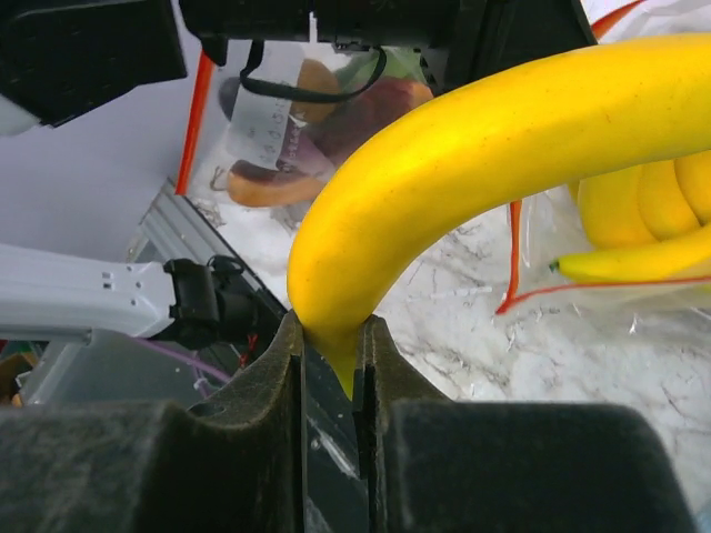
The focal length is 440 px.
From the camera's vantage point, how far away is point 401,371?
9.4 cm

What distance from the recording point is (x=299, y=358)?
0.371ft

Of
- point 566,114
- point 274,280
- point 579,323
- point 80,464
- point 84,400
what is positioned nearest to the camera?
point 80,464

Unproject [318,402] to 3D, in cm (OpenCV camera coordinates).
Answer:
(-4.5, 15.3, 49.9)

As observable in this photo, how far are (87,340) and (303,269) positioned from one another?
2.447 feet

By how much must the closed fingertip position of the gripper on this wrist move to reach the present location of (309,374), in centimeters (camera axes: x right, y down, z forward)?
(-4.9, 10.6, 36.2)

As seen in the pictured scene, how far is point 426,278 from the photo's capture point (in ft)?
1.518

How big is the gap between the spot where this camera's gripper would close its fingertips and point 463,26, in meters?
0.126

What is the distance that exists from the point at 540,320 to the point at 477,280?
0.230 feet

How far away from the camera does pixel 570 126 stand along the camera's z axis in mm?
97

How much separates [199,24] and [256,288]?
42.6cm

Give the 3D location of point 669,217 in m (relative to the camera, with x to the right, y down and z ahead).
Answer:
(0.193, -0.032, 0.267)

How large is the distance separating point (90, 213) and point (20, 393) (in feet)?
1.372

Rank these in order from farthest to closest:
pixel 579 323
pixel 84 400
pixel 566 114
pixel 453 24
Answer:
pixel 84 400, pixel 579 323, pixel 453 24, pixel 566 114

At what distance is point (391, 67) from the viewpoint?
16.94 inches

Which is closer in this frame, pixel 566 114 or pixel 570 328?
pixel 566 114

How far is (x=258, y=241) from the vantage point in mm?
587

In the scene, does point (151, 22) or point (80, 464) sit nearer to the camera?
point (80, 464)

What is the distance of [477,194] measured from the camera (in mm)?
106

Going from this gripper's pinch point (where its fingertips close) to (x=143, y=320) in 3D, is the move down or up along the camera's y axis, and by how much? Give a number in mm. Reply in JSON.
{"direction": "down", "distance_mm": 30}

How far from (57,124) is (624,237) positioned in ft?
1.036

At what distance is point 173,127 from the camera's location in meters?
0.654

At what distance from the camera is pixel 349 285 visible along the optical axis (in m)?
0.124

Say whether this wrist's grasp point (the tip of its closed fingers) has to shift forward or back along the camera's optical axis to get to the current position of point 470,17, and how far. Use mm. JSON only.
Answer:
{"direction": "forward", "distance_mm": 20}

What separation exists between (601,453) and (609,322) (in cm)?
39.7

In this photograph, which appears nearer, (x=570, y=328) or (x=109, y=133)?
(x=570, y=328)

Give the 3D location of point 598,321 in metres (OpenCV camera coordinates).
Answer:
(0.210, 0.046, 0.378)
